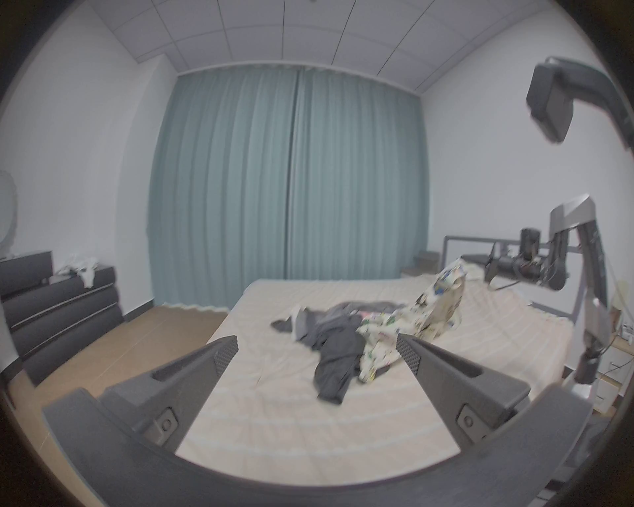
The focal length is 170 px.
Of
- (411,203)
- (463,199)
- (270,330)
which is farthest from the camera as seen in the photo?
(411,203)

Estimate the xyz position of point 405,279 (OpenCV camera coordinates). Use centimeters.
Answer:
(89.5, 26.1, 157.7)

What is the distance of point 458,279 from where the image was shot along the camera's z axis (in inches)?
12.92

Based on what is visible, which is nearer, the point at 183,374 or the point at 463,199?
the point at 183,374

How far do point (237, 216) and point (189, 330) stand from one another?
1.147 metres

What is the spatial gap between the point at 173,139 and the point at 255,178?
1128 mm

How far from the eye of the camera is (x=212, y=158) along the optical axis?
143.9cm

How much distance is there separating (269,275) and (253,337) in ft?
3.474

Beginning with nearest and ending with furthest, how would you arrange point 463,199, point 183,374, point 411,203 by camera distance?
point 183,374
point 463,199
point 411,203

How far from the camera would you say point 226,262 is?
62.53 inches

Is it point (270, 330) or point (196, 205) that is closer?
point (270, 330)

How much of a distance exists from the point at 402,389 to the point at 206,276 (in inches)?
72.72

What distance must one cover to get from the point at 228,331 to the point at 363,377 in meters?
0.566

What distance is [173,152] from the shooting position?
4.406 feet

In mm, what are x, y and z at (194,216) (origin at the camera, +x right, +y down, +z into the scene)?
(-1223, -372, 1487)

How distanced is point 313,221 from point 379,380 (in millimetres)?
1447

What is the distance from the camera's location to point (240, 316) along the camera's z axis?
793mm

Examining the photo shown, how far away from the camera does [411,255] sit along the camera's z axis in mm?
1970

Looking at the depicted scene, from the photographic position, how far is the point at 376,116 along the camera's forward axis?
5.406ft

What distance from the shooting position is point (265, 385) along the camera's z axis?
39.4 centimetres

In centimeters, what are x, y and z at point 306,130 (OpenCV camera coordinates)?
(-10.0, -128.2, 155.1)

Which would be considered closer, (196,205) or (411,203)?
(196,205)

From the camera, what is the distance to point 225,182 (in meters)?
1.498
